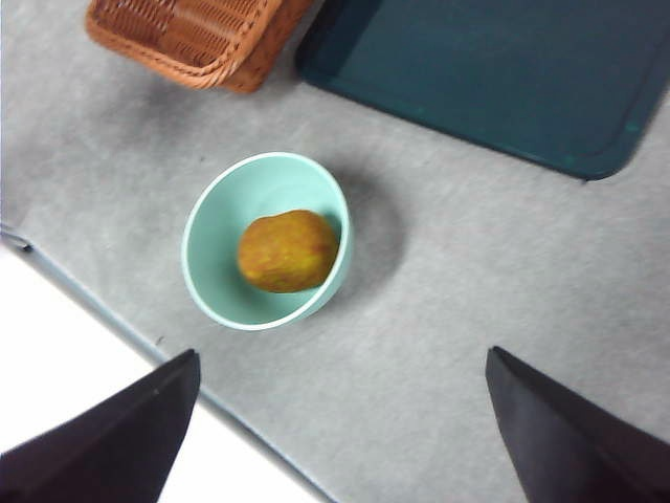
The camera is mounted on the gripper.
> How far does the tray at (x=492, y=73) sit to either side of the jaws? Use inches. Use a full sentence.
Measured sideways from the fingers, the position of the tray at (x=492, y=73) is 4.2 inches to the right.
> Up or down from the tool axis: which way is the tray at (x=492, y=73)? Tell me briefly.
Shift up.
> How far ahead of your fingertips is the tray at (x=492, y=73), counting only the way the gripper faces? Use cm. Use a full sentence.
The axial distance from the jaws to the tray at (x=492, y=73) is 25.6 centimeters.
